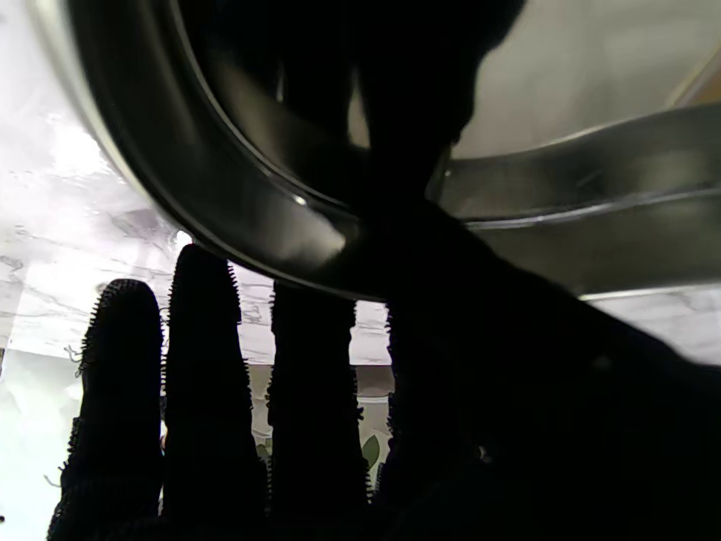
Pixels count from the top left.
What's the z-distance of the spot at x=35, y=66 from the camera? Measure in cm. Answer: About 6 cm from the camera.
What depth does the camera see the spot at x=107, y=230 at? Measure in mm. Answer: Approximately 120 mm.
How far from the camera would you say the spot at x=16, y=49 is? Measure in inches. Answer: It's about 2 in away.
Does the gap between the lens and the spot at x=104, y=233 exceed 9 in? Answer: No.
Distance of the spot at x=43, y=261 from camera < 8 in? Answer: Yes.
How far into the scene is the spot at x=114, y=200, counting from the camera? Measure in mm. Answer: Close to 103 mm.
